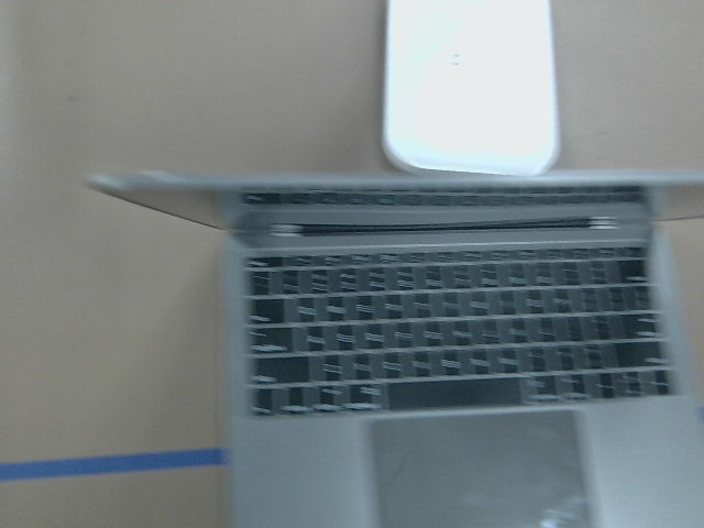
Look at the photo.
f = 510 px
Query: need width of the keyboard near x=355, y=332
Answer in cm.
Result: 9.8
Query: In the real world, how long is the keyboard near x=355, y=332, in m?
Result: 0.260
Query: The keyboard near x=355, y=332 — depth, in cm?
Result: 32.3
